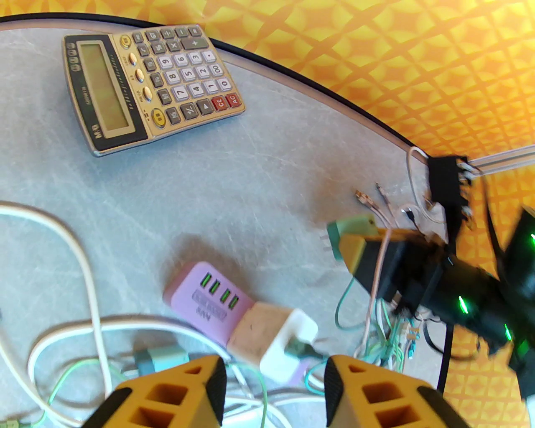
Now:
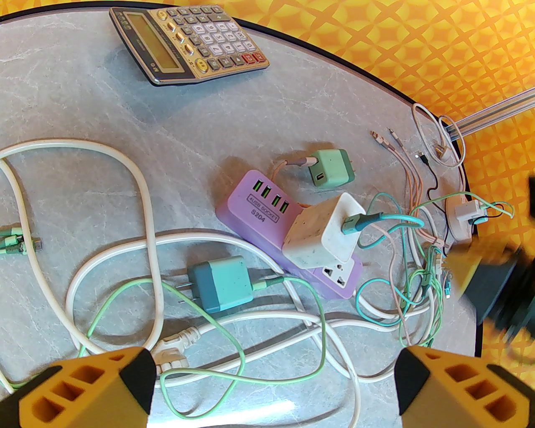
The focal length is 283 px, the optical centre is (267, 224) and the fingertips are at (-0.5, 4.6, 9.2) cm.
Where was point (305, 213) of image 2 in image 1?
[255, 312]
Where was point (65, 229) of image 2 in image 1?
[19, 304]
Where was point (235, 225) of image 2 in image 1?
[181, 315]
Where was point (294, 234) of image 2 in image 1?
[240, 337]
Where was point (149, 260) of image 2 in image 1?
[96, 346]
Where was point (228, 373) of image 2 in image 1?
out of view
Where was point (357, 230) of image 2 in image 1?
[299, 361]
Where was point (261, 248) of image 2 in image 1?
[207, 338]
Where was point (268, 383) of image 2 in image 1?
out of view
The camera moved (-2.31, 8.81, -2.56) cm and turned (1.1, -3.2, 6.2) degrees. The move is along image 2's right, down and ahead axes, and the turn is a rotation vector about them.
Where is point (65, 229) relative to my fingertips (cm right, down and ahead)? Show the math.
Match in image 1: (19, 304)
Lens distortion: too large to triangulate
Estimated depth ≈ 18.6 cm
Right of the camera ≈ -16.9 cm
Down from the camera ≈ 0.4 cm
Offset = (right, down, depth) − fingertips = (-16.9, 0.4, 18.6) − (-0.5, 4.6, 9.2) = (-16.4, -4.2, 9.4) cm
If I closed now, would that point be between the fingertips? no
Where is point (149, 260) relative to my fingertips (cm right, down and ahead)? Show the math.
Match in image 1: (96, 346)
Lens distortion: too large to triangulate
Estimated depth ≈ 21.1 cm
Right of the camera ≈ -9.5 cm
Down from the camera ≈ 2.9 cm
Offset = (right, down, depth) − fingertips = (-9.5, 2.9, 21.1) − (-0.5, 4.6, 9.2) = (-9.0, -1.7, 11.9) cm
If I closed now, would that point be between the fingertips? no
